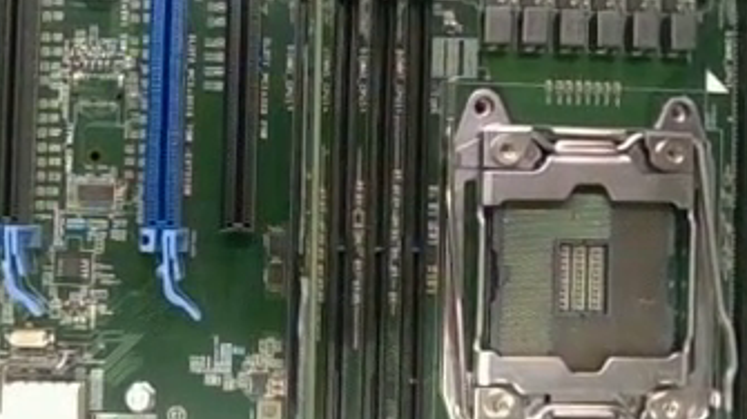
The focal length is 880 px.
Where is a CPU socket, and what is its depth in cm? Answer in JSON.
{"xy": [585, 313], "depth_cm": 24.4}
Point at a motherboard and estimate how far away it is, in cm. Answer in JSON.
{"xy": [114, 201], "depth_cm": 24.5}
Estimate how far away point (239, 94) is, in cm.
24.4
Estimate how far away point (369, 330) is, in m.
0.244
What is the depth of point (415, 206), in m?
0.245
